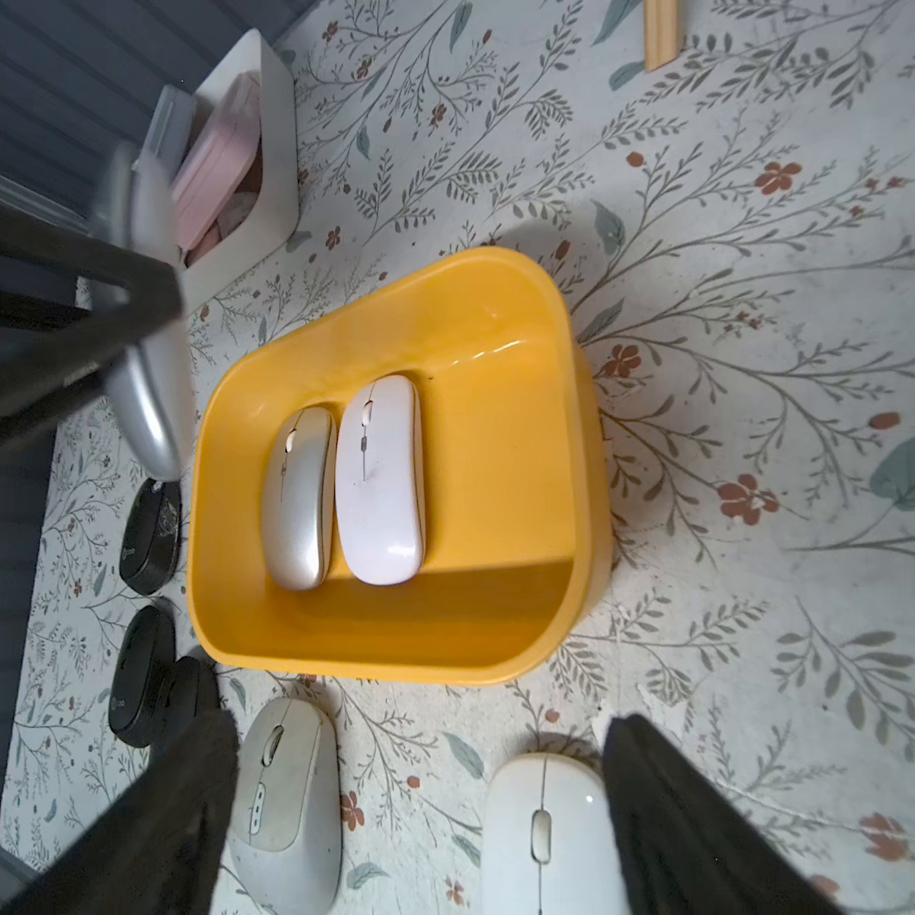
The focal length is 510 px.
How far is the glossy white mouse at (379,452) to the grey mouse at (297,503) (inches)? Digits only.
2.8
